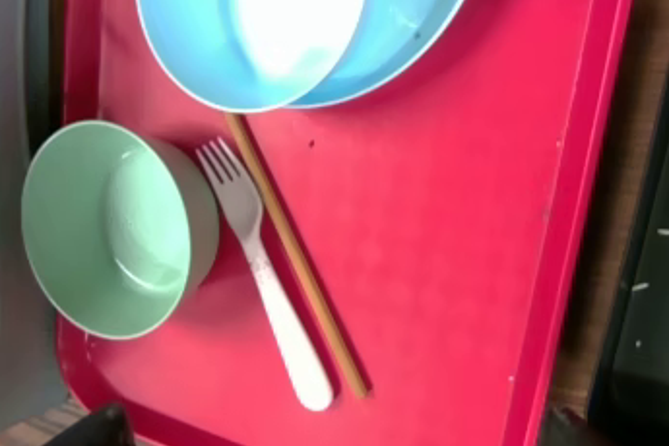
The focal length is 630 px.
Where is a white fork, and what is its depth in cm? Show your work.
Pixel: (229, 177)
Edge pixels: (214, 140), (324, 407)
Size in pixels = √((324 - 214)² + (407 - 140)²) = 289 px
Physical size ≈ 16.0 cm
Distance = focal length · physical size / size in pixels = 630 · 16.0 / 289 = 34.9 cm
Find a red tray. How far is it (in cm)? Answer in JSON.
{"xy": [437, 173], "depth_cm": 30.7}
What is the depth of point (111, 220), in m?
0.39
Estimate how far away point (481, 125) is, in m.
0.29
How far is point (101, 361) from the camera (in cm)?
41.6
